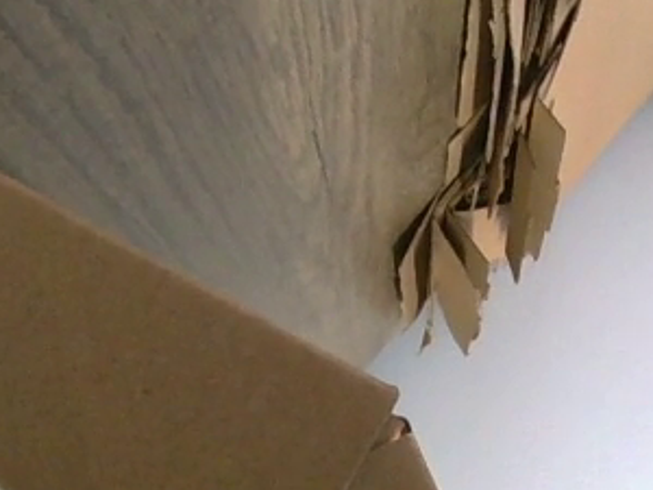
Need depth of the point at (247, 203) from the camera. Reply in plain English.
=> The distance from the camera to the point at (247, 203) is 34.7 centimetres.
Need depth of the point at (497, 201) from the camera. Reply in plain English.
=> The distance from the camera to the point at (497, 201) is 57.0 centimetres.
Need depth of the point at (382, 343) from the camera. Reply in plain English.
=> The distance from the camera to the point at (382, 343) is 74.2 centimetres.
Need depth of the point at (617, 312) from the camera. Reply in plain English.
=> The distance from the camera to the point at (617, 312) is 80.3 centimetres.
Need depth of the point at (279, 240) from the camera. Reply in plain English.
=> The distance from the camera to the point at (279, 240) is 40.2 centimetres.
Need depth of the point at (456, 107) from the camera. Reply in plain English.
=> The distance from the camera to the point at (456, 107) is 49.4 centimetres.
